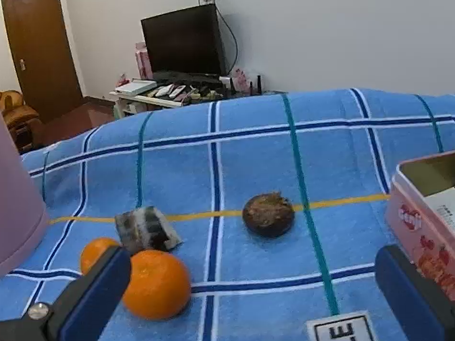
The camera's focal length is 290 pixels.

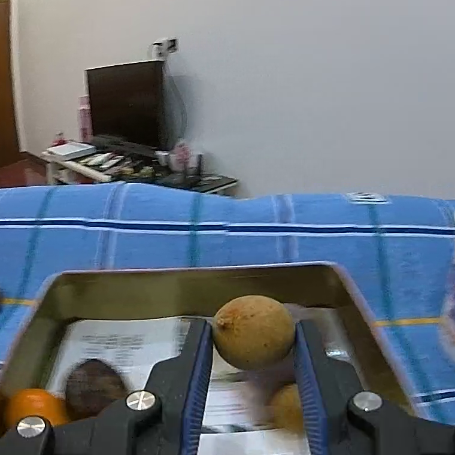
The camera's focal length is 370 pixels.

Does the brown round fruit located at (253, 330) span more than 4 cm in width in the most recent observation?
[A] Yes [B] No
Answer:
[B] No
